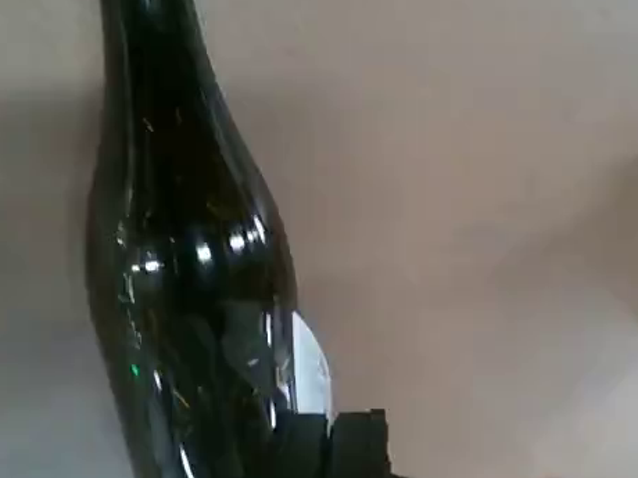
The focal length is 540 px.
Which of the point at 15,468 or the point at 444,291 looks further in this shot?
the point at 444,291

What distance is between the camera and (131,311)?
211 millimetres

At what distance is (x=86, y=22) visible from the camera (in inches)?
8.99

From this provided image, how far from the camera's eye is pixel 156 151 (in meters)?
0.207

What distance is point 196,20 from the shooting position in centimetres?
21.2

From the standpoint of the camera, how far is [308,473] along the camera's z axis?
0.106 m

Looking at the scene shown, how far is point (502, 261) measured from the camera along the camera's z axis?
356 millimetres

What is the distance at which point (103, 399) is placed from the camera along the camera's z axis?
0.926ft

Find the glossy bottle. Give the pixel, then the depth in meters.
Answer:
(182, 251), 0.207 meters

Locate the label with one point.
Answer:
[311, 372]

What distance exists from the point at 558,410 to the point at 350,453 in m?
0.393

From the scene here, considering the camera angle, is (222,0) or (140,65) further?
(222,0)

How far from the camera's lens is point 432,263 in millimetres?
334

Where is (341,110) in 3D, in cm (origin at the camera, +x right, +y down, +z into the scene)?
(1.2, -6.6, 28.0)

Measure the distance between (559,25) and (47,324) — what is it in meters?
0.321

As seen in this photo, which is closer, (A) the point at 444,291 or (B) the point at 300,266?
(B) the point at 300,266

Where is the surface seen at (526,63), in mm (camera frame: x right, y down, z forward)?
(122, -104, 311)

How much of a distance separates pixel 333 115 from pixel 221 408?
153mm

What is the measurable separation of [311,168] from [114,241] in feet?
0.363
